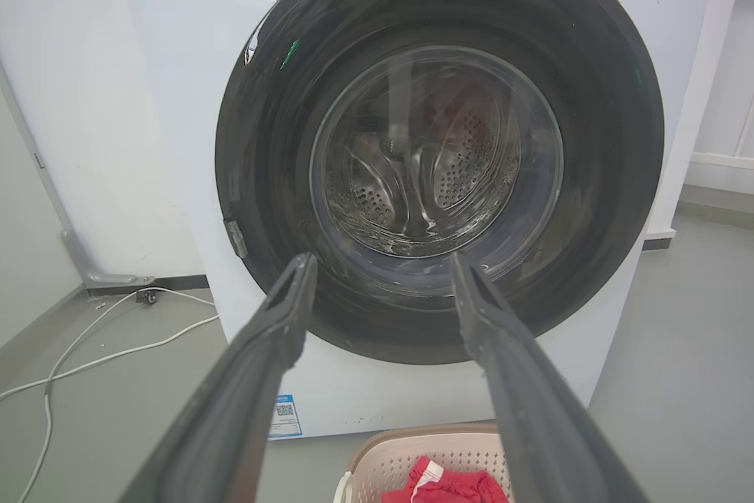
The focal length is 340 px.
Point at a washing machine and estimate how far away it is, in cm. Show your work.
Location: (397, 131)
Endpoints: (192, 226), (658, 180)
Span in pixels = sqrt((658 - 192)**2 + (226 - 180)**2) = 468 px
Actual span ~ 54.7 cm
Depth = focal length * actual span / span in pixels = 340 * 54.7 / 468 = 39.7 cm
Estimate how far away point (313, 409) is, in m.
0.580
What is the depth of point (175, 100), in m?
0.357
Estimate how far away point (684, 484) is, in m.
0.531
